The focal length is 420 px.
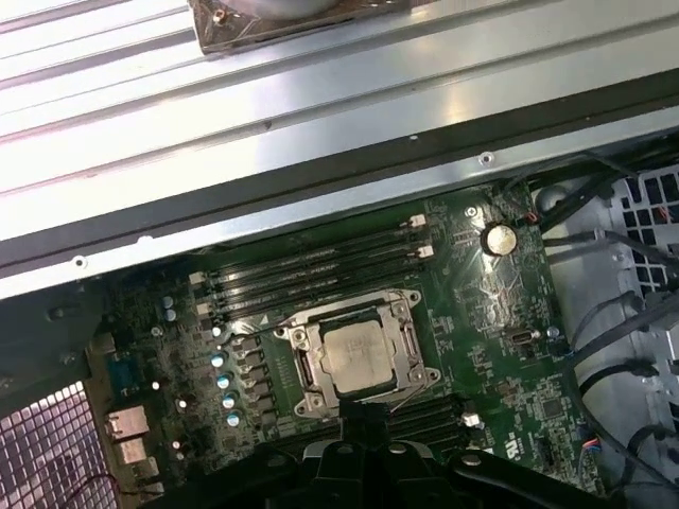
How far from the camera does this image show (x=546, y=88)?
1.023 ft

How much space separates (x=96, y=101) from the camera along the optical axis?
0.312m

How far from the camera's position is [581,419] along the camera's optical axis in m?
0.293

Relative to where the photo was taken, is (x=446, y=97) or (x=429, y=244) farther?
(x=446, y=97)

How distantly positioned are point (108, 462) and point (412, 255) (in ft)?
0.758

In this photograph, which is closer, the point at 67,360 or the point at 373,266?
the point at 67,360

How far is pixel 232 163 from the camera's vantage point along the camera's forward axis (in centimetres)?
31.5

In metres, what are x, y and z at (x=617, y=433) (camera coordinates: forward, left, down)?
(0.307, -0.206, 0.129)

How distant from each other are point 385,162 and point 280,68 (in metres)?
0.217

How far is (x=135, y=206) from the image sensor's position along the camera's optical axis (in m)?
0.137

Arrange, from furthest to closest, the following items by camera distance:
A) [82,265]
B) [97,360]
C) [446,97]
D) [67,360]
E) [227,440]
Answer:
[446,97]
[227,440]
[97,360]
[67,360]
[82,265]

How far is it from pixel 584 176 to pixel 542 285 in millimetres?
88

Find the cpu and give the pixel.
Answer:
(354, 355)

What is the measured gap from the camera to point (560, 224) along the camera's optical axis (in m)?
0.307

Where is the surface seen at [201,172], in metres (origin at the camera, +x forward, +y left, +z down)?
(0.315, 0.104, -0.066)

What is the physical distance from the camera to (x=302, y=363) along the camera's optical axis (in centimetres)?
28.8

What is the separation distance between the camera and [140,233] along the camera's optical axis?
138mm

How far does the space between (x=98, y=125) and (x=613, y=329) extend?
0.373 metres
